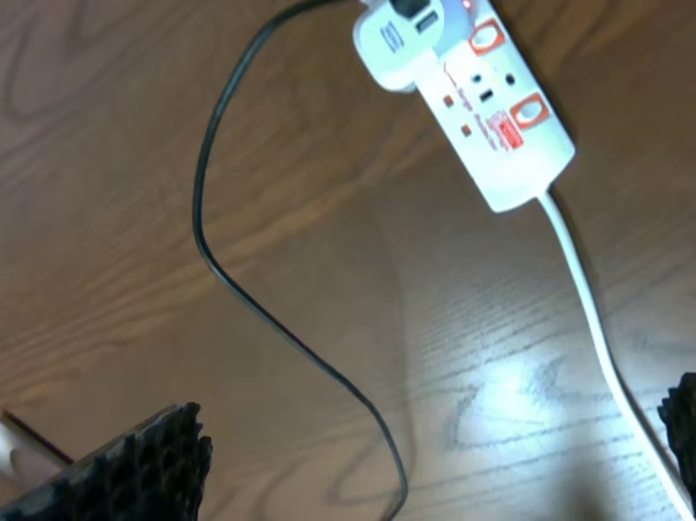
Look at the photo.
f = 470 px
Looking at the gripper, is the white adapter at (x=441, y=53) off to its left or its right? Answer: Easy: right.
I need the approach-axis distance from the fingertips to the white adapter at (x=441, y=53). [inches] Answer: 9.2 inches along the approach axis.
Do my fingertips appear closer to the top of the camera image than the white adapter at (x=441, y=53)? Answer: No.
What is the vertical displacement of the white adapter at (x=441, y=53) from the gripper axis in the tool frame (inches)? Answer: Estimate: 2.6 inches up.
